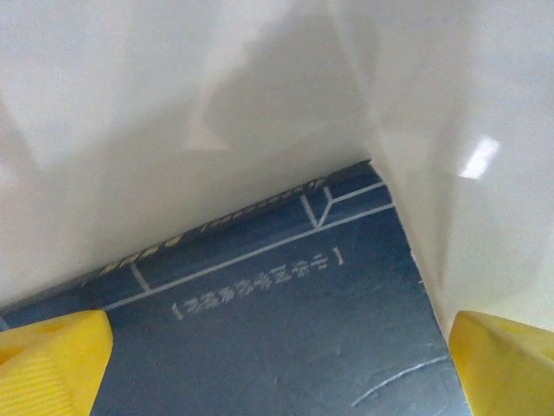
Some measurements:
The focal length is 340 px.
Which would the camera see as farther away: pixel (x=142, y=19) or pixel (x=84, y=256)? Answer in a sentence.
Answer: Of the pair pixel (x=142, y=19) and pixel (x=84, y=256), the one farther out is pixel (x=84, y=256).
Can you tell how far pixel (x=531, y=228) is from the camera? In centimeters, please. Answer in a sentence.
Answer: Pixel (x=531, y=228) lies at roughly 8.5 cm from the camera.
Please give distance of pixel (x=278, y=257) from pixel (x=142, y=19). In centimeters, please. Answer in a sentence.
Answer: A string stretched from pixel (x=278, y=257) to pixel (x=142, y=19) would measure 6.3 cm.
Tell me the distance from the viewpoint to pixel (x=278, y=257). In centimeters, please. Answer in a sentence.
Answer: The distance from the camera to pixel (x=278, y=257) comes out to 8.4 cm.
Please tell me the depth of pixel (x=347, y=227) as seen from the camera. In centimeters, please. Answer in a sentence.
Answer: The estimated depth of pixel (x=347, y=227) from the camera is 8.1 cm.
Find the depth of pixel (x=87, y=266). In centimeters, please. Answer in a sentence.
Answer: The z-distance from the camera to pixel (x=87, y=266) is 10.0 cm.
